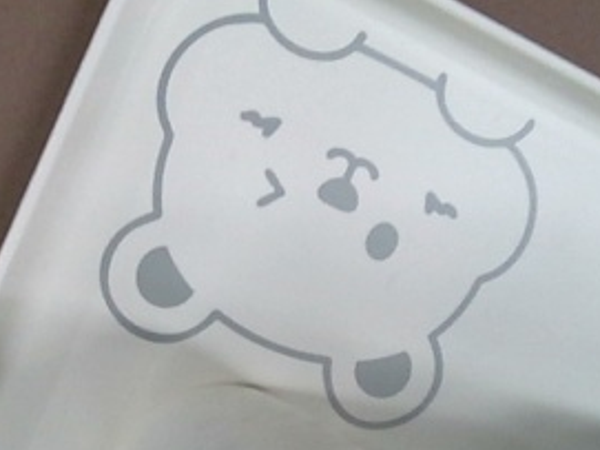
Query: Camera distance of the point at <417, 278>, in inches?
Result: 8.8 in.
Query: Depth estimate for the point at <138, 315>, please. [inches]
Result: 8.1 in.
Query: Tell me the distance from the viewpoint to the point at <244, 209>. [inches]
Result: 8.3 in.
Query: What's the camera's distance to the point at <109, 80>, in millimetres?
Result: 198 mm.
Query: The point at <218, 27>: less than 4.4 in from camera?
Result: No.
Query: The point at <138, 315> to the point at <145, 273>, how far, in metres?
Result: 0.011 m.
